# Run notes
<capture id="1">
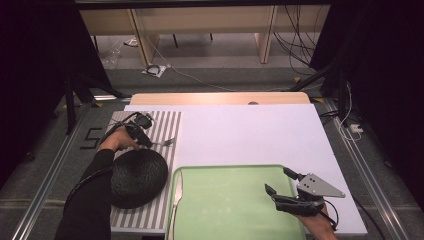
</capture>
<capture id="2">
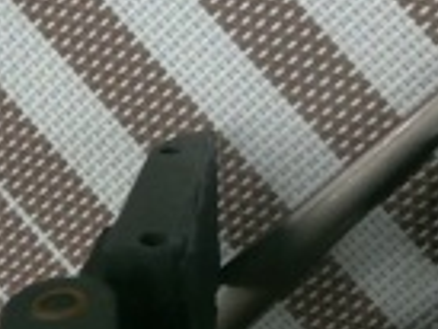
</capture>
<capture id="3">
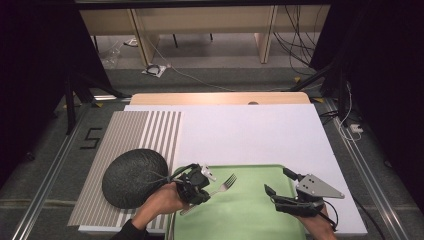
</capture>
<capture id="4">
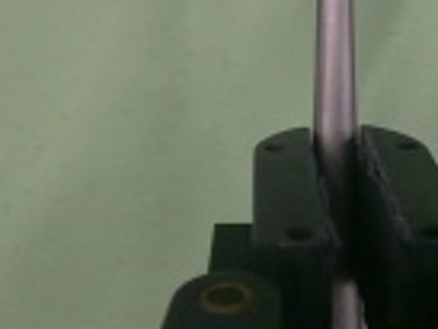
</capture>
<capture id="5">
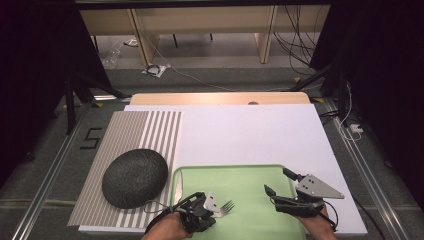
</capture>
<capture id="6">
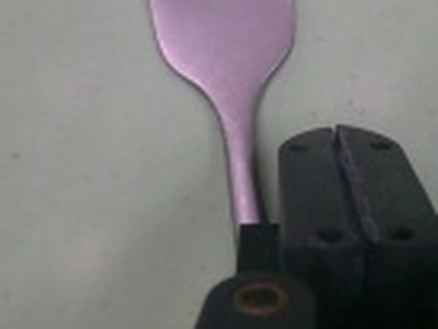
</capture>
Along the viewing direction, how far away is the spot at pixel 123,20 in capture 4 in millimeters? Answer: 149
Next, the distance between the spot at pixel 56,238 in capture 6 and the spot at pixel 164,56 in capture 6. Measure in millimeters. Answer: 34
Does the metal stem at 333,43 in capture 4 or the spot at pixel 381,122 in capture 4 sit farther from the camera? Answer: spot at pixel 381,122 in capture 4
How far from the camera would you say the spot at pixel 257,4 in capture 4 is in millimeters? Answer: 149
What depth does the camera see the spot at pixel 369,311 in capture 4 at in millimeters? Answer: 82
